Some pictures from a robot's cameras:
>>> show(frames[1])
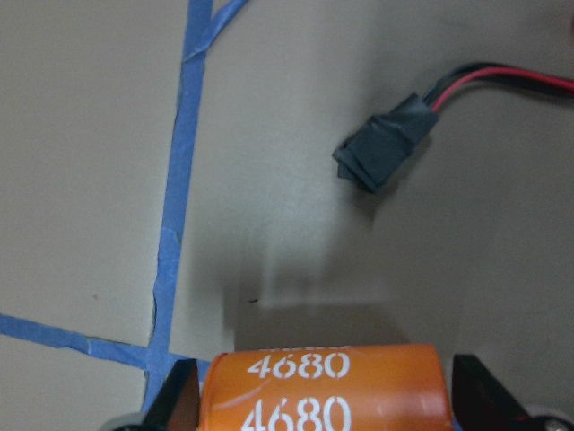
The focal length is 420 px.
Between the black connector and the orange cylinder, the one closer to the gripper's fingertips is the orange cylinder.
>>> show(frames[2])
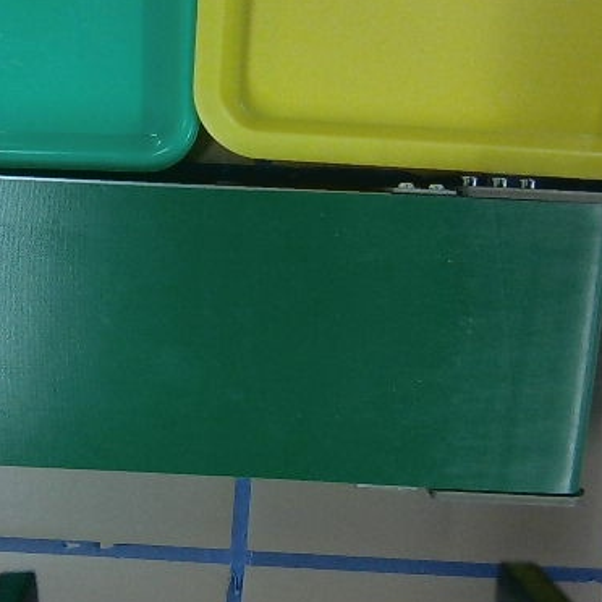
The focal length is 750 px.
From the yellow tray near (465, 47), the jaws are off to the left as seen in the photo.
